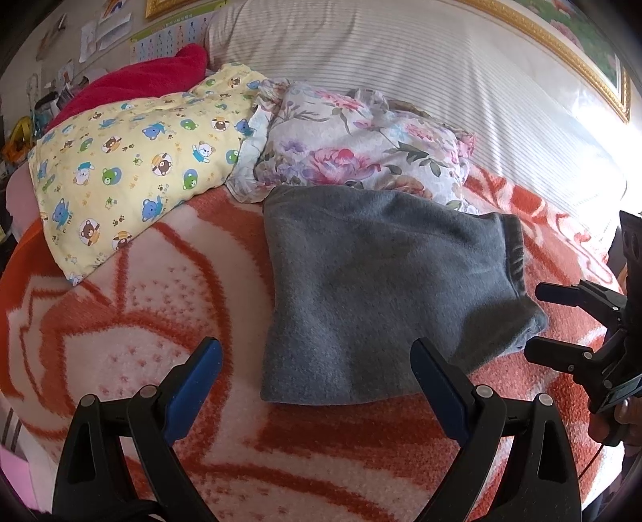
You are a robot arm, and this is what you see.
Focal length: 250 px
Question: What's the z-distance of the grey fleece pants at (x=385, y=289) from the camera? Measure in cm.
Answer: 22 centimetres

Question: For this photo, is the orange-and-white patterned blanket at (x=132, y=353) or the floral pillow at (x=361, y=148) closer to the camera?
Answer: the orange-and-white patterned blanket

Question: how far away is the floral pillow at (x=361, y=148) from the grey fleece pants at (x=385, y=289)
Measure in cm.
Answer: 25 centimetres

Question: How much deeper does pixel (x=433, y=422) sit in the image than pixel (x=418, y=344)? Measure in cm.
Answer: 7 centimetres

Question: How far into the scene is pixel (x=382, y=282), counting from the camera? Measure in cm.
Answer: 22 centimetres

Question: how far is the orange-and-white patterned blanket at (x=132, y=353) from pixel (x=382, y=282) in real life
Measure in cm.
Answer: 25 centimetres

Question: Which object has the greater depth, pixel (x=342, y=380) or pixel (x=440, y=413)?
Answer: pixel (x=342, y=380)

